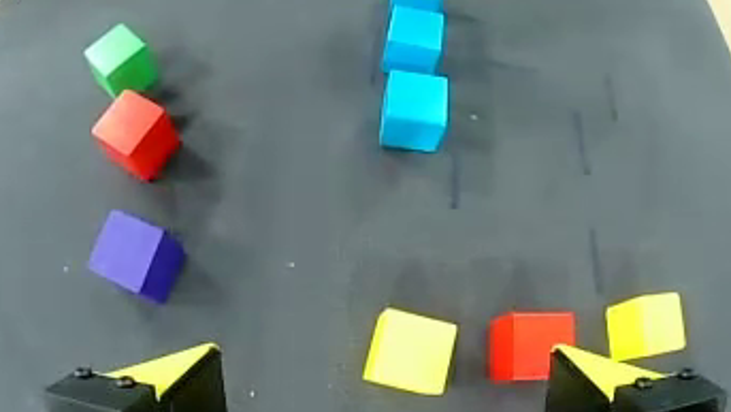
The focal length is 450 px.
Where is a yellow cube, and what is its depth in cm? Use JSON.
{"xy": [414, 346], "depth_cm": 17.3}
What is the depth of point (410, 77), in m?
0.224
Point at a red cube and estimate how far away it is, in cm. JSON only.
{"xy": [135, 129], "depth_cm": 18.8}
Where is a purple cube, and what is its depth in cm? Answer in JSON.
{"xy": [139, 257], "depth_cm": 16.6}
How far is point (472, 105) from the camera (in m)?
0.261
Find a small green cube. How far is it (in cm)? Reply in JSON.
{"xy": [120, 58], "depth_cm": 20.2}
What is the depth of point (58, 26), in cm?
23.9
